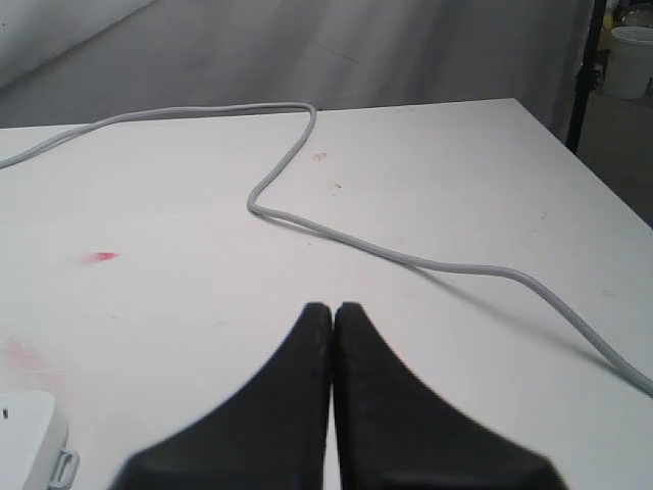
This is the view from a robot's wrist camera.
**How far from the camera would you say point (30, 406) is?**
27.3 centimeters

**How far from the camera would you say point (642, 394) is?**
30.7 centimeters

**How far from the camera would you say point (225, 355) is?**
33.7 centimeters

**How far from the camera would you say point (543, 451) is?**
27.9 centimeters

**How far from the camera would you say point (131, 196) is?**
50.5 centimeters

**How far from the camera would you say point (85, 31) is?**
81.4 centimeters

